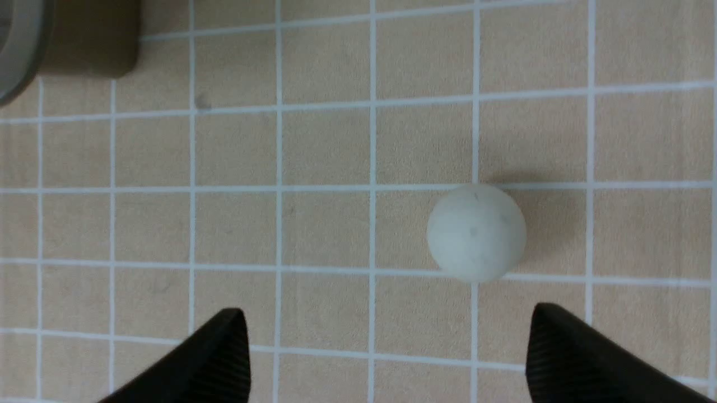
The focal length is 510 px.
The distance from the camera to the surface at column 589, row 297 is 21.3 cm.
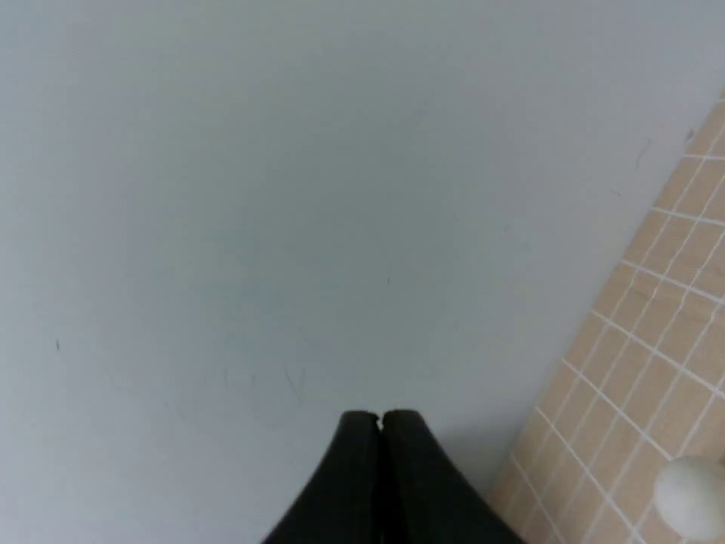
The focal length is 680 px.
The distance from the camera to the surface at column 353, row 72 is 52.0 cm.
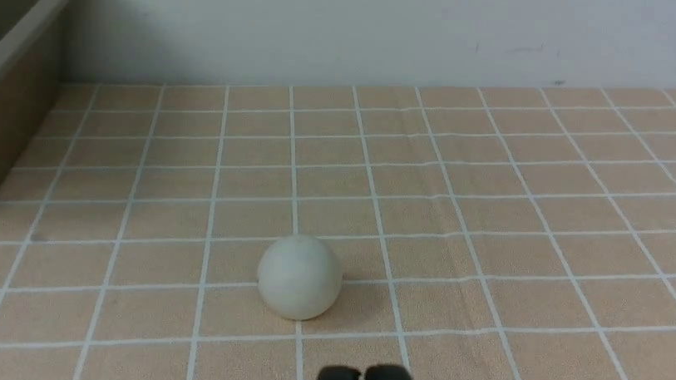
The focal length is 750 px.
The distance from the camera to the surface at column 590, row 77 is 59.0 cm.
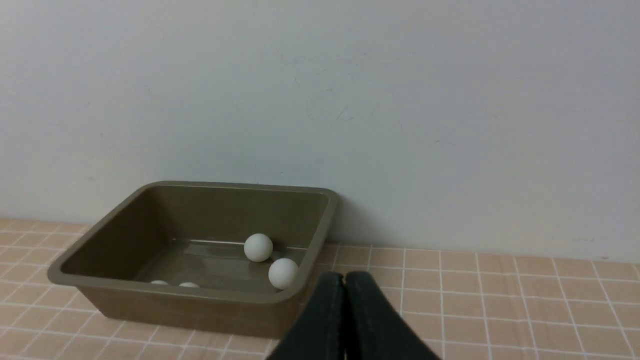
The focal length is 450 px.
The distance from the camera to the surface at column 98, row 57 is 58.8 cm.
